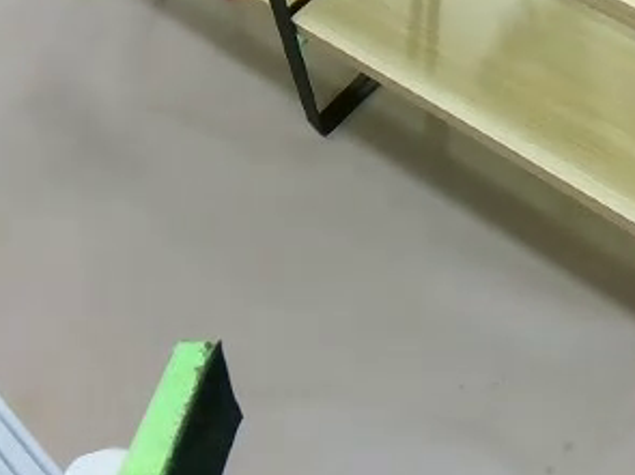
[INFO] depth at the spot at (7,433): 824 mm
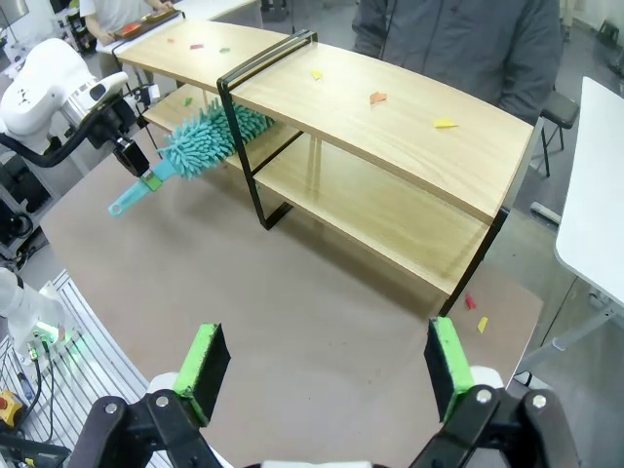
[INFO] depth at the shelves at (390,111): 422 mm
